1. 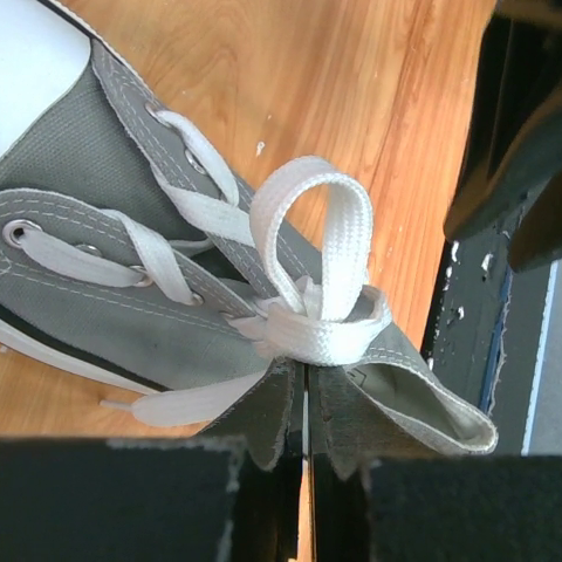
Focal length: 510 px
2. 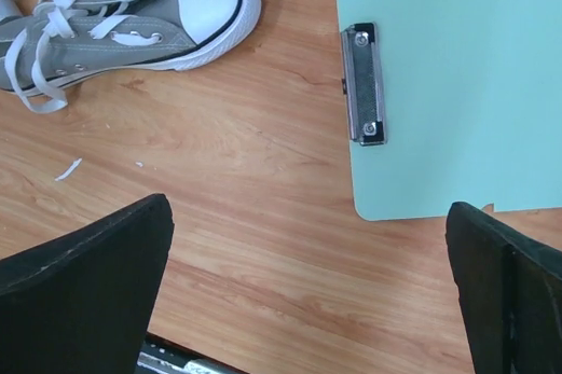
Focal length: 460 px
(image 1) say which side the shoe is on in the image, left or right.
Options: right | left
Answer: left
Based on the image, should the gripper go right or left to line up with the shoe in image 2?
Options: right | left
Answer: left
